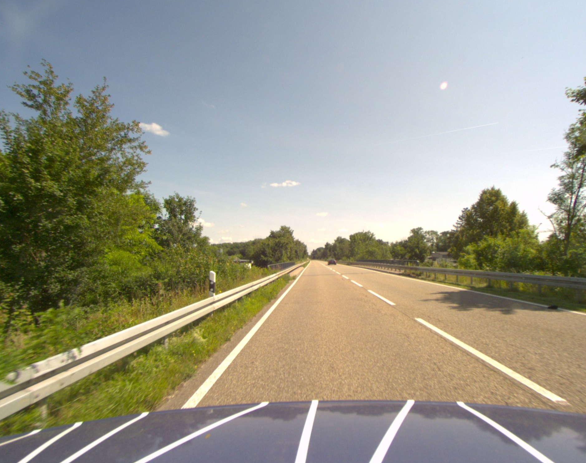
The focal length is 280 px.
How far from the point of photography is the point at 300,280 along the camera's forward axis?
21722 millimetres

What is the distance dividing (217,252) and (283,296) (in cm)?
1306

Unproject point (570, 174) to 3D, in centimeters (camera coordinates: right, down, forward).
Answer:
(1942, -397, 1867)

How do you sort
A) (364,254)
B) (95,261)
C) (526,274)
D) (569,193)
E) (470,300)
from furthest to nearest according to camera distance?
(364,254), (569,193), (526,274), (95,261), (470,300)

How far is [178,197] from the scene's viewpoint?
2369 centimetres

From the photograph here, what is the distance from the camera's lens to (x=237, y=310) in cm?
804

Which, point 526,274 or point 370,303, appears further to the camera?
point 526,274

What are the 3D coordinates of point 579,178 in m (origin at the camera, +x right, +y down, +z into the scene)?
(18.76, -3.43, 17.39)

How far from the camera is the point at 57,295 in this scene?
10405 mm

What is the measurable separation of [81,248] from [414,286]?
14697mm

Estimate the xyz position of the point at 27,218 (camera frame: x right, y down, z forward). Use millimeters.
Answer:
(-7144, -287, 8398)

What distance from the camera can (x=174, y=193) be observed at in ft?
77.1

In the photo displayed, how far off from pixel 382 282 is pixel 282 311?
10.6 m

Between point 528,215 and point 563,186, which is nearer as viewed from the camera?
point 563,186

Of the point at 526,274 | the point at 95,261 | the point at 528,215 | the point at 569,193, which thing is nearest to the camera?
the point at 95,261

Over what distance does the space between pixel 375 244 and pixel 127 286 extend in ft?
208

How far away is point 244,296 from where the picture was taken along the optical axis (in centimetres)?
894

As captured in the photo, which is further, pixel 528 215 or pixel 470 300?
pixel 528 215

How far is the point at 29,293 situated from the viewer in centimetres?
813

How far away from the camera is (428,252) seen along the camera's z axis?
4826cm

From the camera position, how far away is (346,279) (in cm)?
2109

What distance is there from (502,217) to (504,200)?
6.45ft

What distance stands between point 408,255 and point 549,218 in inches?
1345
